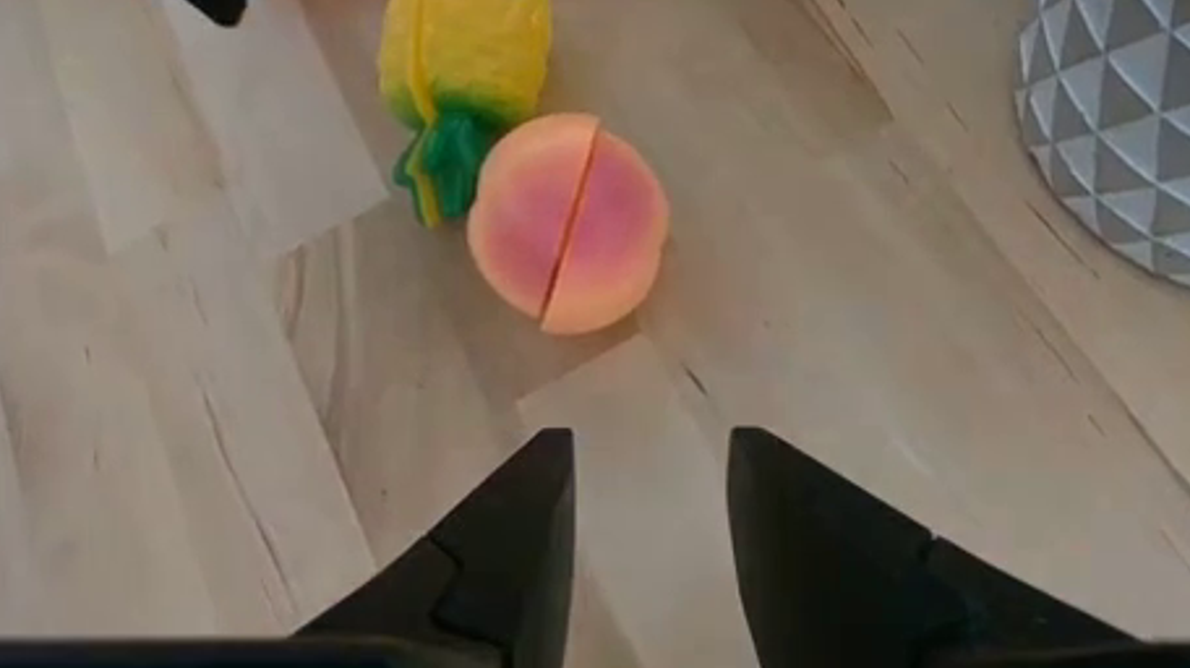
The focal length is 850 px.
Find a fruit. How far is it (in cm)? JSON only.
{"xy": [570, 220], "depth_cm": 19.9}
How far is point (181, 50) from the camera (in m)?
0.298
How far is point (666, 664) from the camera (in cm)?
20.4
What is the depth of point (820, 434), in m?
0.215
